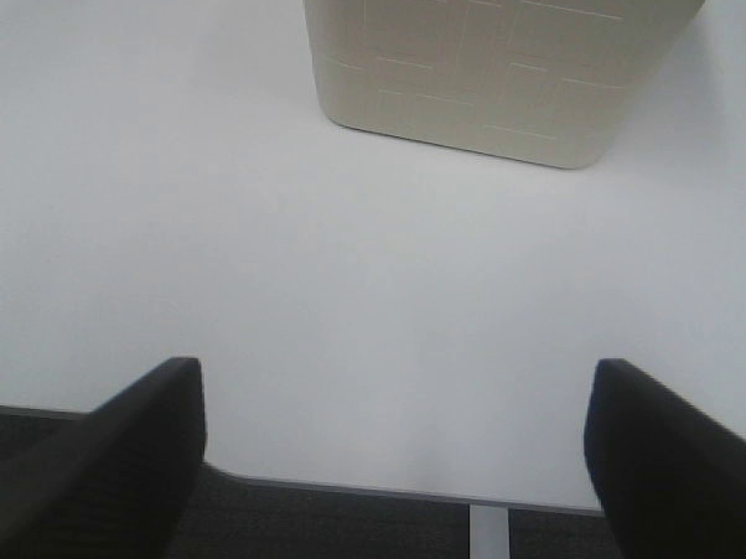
Does the beige bin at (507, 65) lie on the left-hand or right-hand side of the gripper?
right
Estimate how much forward motion is left before the fingertips draw level with the beige bin. No need to be exact.
22 centimetres
